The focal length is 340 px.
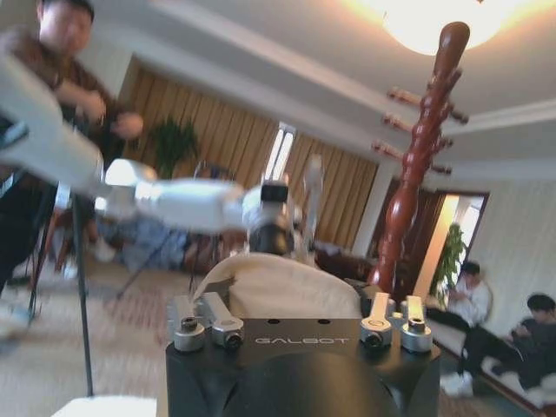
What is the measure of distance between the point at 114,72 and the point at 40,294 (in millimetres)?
2501

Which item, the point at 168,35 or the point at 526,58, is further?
the point at 168,35

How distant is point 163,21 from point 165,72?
3.075 feet

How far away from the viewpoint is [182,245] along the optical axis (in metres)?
3.777

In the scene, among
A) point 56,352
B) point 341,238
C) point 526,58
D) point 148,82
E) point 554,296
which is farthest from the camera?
point 341,238

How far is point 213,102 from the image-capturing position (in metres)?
4.611

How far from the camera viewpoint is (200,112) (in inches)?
179.28

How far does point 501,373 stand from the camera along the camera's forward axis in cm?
280.2

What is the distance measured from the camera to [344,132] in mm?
4707

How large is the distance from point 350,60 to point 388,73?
1.269ft

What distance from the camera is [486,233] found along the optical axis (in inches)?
166.55

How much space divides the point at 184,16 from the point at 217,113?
161.3 centimetres

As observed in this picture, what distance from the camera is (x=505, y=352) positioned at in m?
3.007

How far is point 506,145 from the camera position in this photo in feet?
12.134

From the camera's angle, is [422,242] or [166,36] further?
[422,242]

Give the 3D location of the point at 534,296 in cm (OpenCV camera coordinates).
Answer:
(252.5, 83.3, 324.7)

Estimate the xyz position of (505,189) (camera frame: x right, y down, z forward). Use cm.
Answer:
(286.0, -25.8, 415.3)

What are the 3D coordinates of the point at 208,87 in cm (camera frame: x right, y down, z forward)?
(-81.0, -154.9, 425.0)

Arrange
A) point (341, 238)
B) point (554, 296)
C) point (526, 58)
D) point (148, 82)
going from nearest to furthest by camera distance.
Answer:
point (526, 58) → point (554, 296) → point (148, 82) → point (341, 238)

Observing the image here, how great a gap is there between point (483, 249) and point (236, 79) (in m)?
3.732

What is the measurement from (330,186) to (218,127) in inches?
76.97

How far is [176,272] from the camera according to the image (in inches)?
148.36
